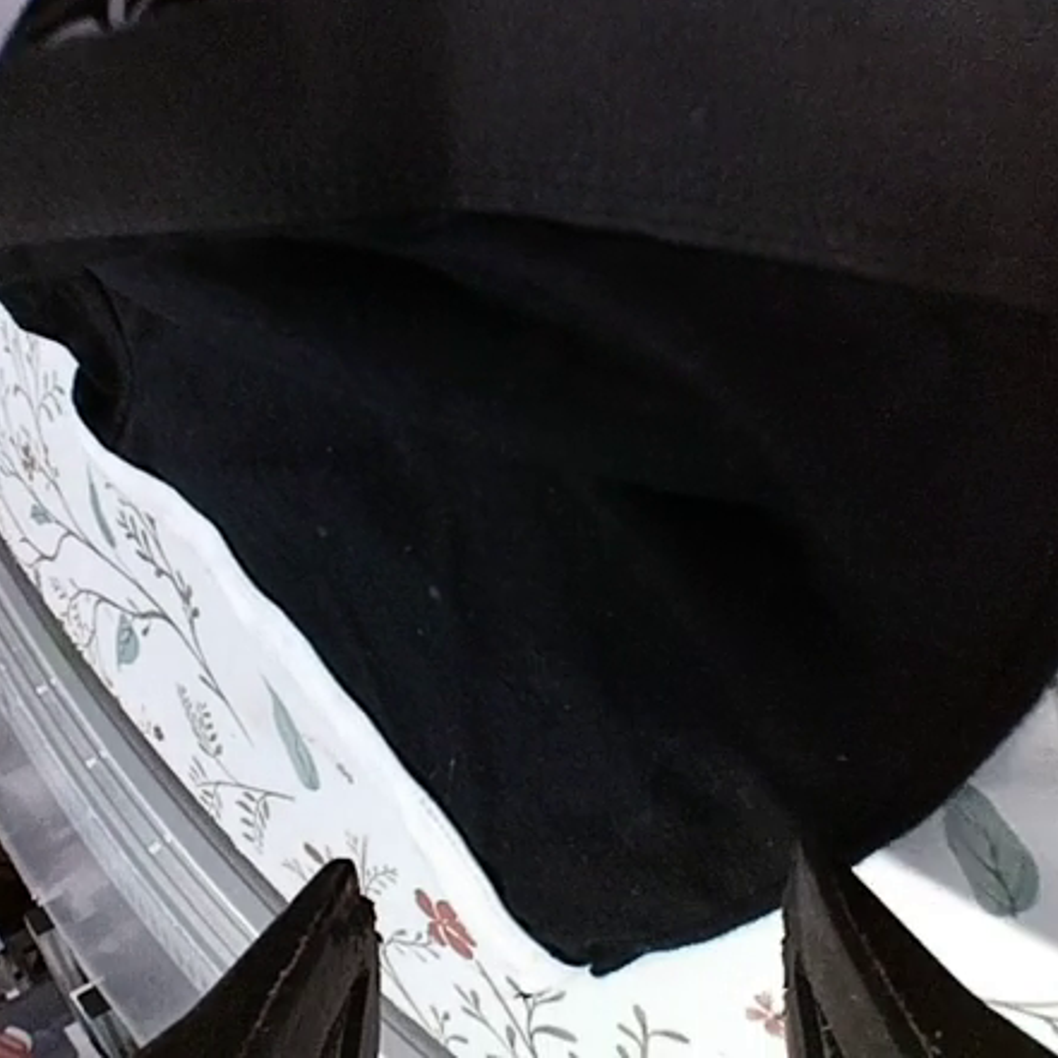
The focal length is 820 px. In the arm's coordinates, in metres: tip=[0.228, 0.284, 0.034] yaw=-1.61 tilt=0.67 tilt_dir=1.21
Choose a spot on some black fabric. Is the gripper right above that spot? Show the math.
Black fabric: pixel (684, 519)
Spot straight below the gripper: (677, 802)
Offset right in the picture ~ 0.001 m
Offset up in the picture ~ 0.044 m
Picture right, in the arm's axes = (cos(yaw), sin(yaw)) = (cos(-1.61), sin(-1.61)) = (-0.039, -0.999)
Picture up, in the arm's axes = (-sin(yaw), cos(yaw)) = (0.999, -0.039)
Move = offset right * picture right + offset up * picture up = 0.001 * (-0.039, -0.999) + 0.044 * (0.999, -0.039) = (0.044, -0.003) m
Target = tip + move = (0.228, 0.284) + (0.044, -0.003) = (0.272, 0.281) m
Length of the move = sqrt(0.044**2 + (-0.003)**2) = 0.044 m
Lined up (within 0.02 m)? 0.044 >= 0.02, so no
